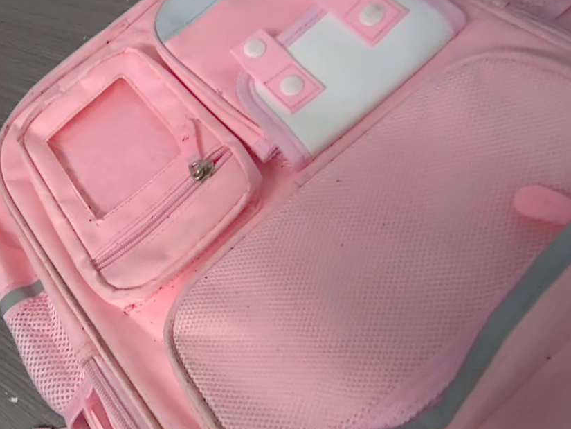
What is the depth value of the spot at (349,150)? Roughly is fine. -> ~24 cm
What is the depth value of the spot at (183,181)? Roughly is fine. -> ~25 cm
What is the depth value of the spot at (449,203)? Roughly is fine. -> ~23 cm
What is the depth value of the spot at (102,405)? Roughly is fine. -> ~23 cm
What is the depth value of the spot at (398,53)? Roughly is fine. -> ~27 cm
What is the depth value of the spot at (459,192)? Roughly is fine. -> ~23 cm
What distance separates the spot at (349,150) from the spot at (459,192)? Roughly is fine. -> ~5 cm
